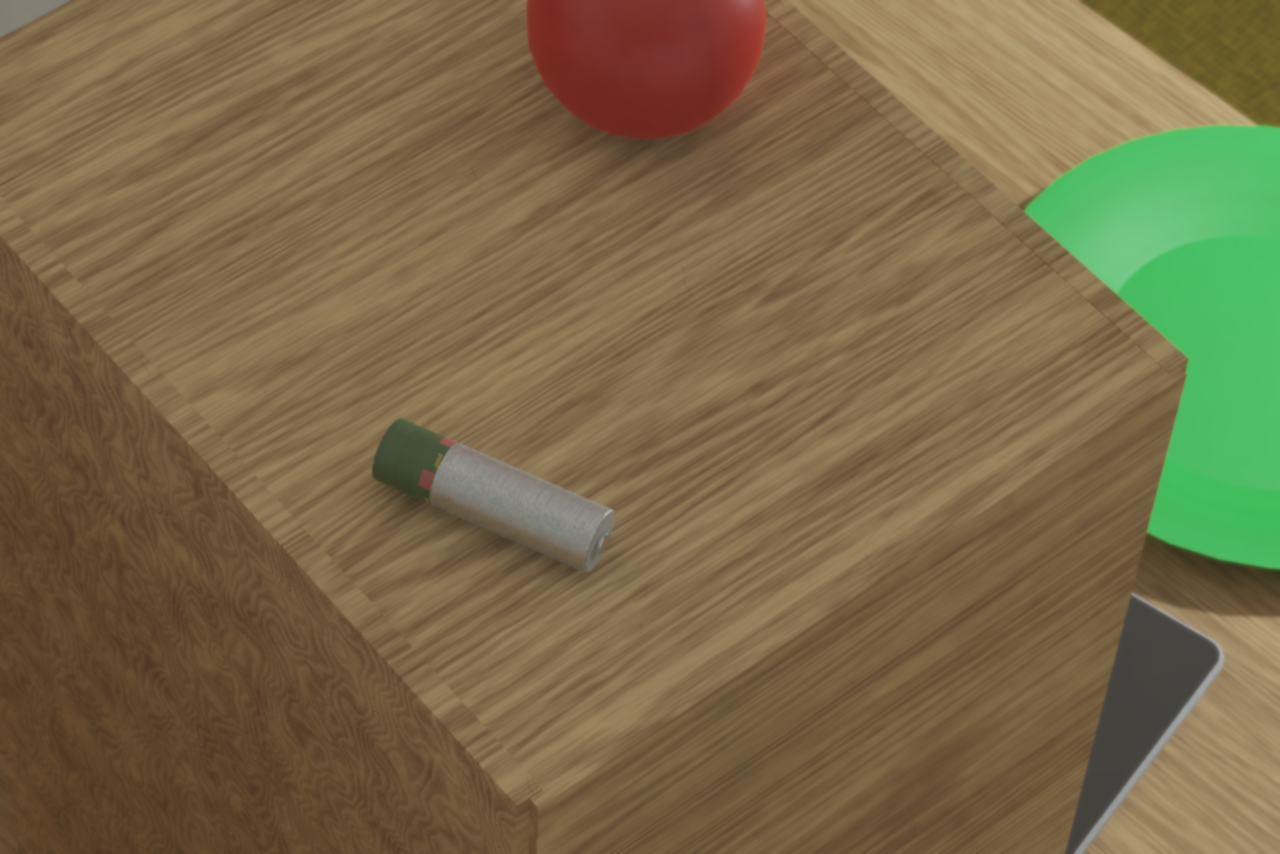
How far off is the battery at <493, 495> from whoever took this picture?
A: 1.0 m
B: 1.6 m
A
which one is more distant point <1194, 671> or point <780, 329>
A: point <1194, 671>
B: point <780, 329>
A
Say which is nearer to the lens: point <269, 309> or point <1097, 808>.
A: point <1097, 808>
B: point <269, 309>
B
